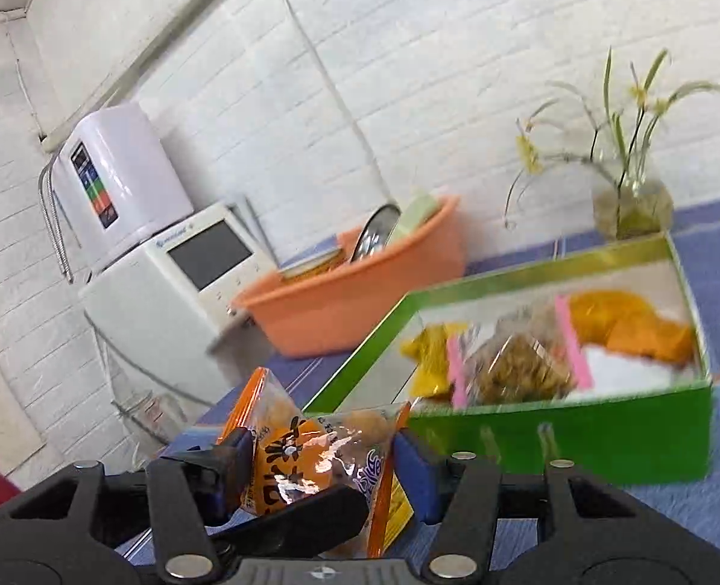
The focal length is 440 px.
Q: point [10, 214] vs point [488, 110], which is further away
Options: point [10, 214] | point [488, 110]
A: point [10, 214]
Q: Which sits closer to the camera, the white appliance at [178, 278] or the orange packet at [631, 326], in this frame?
Options: the white appliance | the orange packet
A: the orange packet
Q: Taking depth into account, what's the distance between the orange packet at [631, 326] and the white appliance at [178, 278]?
Options: 0.413 metres | 1.837 metres | 1.117 metres | 0.679 metres
A: 0.679 metres
Q: Depth to the green box at [594, 435], please.
Options: 0.417 metres | 0.201 metres | 0.047 metres | 0.097 metres
A: 0.201 metres
Q: How far is point [488, 110] from point [10, 214]?
Options: 1.093 metres | 0.627 metres | 3.321 metres | 1.905 metres
A: 1.093 metres
Q: What depth does the camera see point [609, 72] at?
Options: 0.464 metres | 0.763 metres
A: 0.464 metres
